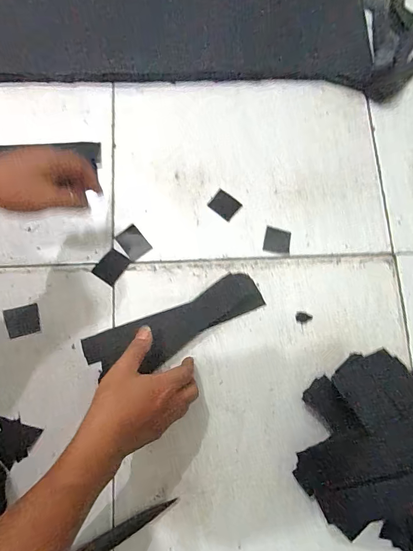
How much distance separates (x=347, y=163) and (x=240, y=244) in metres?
0.211

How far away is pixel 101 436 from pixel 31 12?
154.6 cm

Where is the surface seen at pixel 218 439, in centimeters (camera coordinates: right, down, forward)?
(1.5, 20.7, 43.4)

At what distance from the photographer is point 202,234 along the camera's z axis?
513 mm

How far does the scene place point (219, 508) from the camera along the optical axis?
411 mm

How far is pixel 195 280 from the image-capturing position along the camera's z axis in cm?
49.1

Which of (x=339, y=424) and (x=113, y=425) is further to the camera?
(x=339, y=424)

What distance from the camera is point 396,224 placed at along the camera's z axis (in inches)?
20.79

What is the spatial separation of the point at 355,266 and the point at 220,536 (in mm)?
392

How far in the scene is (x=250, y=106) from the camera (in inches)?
22.11

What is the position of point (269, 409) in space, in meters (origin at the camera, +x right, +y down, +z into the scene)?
(0.081, 0.171, 0.442)

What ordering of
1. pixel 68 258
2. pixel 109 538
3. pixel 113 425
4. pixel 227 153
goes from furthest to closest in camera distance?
pixel 227 153 → pixel 68 258 → pixel 109 538 → pixel 113 425

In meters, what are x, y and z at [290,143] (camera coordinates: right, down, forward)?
(0.126, -0.196, 0.554)

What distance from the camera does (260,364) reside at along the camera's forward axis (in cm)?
46.0

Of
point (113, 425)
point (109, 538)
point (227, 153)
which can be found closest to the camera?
point (113, 425)

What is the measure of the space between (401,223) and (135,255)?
386 mm

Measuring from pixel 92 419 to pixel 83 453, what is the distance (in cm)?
3.1

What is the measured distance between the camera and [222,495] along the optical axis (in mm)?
415

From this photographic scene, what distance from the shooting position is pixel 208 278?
1.617 feet

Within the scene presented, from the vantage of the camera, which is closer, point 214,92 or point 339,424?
point 339,424

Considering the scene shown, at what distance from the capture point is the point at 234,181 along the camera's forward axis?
20.92 inches

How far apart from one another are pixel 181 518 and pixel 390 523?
244 mm

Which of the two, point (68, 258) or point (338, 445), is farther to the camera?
point (68, 258)
